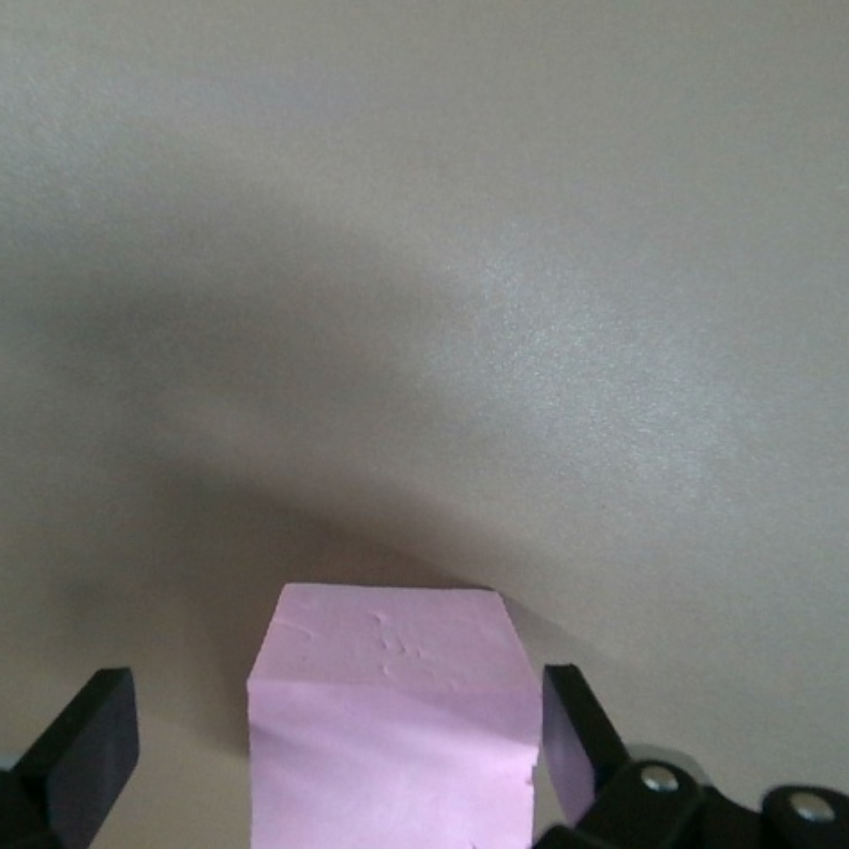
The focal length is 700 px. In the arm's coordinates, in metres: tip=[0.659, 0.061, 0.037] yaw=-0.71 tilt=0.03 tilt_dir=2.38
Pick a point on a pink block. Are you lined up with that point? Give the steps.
Pink block: pixel (394, 697)
Going straight down, the gripper lands at: (340, 674)
Error right in the picture ≈ 0.013 m
Error up in the picture ≈ 0.008 m, ignoring height (the point only appears below the landing spot because of the viewpoint)
Picture right, in the arm's axes = (cos(yaw), sin(yaw)) = (cos(-0.71), sin(-0.71)) = (0.758, -0.652)
Picture up, in the arm's axes = (-sin(yaw), cos(yaw)) = (0.652, 0.758)
Move = error right · picture right + error up · picture up = 0.013 · (0.758, -0.652) + 0.008 · (0.652, 0.758) = (0.015, -0.002) m
Target = tip + move = (0.659, 0.061) + (0.015, -0.002) = (0.674, 0.059) m
Length of the move = √(0.015² + (-0.002)²) = 0.015 m
Lined up (within 0.02 m)? 0.015 < 0.02, so yes
